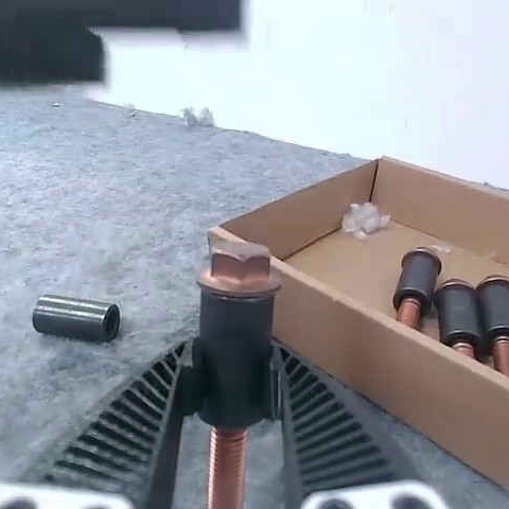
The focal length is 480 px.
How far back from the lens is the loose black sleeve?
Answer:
That's 203 millimeters.
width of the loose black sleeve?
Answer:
Looks like 18 millimeters.
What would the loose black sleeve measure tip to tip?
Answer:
It's about 35 millimeters long.
